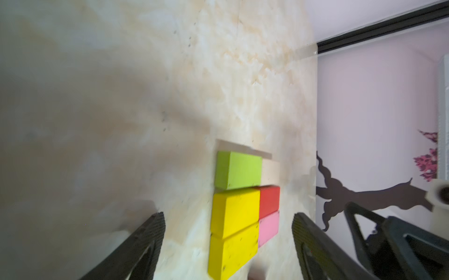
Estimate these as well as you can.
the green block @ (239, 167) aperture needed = 2.9 centimetres
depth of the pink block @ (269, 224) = 18.9 centimetres
